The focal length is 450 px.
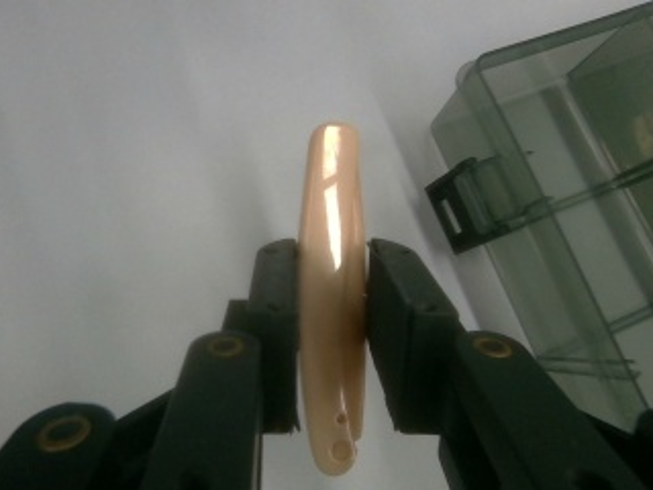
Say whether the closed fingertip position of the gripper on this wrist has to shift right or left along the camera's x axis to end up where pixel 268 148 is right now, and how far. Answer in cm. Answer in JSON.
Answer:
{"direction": "left", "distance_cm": 2.2}

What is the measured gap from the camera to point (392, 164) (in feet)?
0.564

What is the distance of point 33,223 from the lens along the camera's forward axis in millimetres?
146

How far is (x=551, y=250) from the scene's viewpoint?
136 mm

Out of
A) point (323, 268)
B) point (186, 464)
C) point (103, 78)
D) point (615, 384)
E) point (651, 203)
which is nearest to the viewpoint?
point (186, 464)

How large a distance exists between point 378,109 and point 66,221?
123 mm

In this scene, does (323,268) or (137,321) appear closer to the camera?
(323,268)

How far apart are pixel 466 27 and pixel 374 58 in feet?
0.141

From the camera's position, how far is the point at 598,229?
0.177m

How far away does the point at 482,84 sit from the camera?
0.135 m

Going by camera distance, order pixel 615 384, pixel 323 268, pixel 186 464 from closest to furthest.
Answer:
pixel 186 464 → pixel 323 268 → pixel 615 384

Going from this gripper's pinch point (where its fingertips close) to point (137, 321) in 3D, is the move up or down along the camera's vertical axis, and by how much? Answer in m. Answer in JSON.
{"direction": "down", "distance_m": 0.019}

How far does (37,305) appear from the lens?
14.1cm

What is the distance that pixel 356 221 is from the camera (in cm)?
10.4

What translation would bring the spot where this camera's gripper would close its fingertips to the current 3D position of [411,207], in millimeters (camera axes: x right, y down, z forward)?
(32, -21, 57)

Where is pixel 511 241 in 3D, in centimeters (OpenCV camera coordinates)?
(6.0, -0.1, 15.1)

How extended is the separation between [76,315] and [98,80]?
87 millimetres

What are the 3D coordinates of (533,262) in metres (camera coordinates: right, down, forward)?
(0.065, 0.005, 0.146)

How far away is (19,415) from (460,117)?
0.173m

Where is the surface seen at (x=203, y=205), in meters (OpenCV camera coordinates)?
(-0.045, -0.014, 0.157)

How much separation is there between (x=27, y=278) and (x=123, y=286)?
32 millimetres

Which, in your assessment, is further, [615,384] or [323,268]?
[615,384]

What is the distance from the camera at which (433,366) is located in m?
0.076

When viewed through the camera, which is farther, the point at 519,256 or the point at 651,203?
the point at 651,203

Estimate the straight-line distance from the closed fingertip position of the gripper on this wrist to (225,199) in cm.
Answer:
6.3

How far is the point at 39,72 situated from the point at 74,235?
6.5cm

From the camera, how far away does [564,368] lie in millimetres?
157
